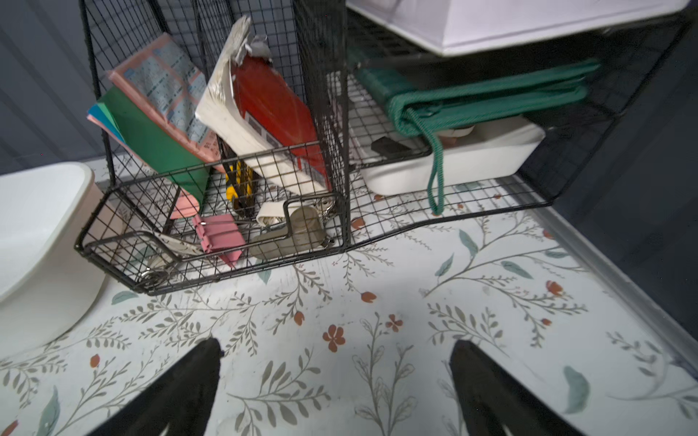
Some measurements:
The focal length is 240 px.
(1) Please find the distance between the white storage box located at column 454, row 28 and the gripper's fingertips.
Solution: 153 mm.
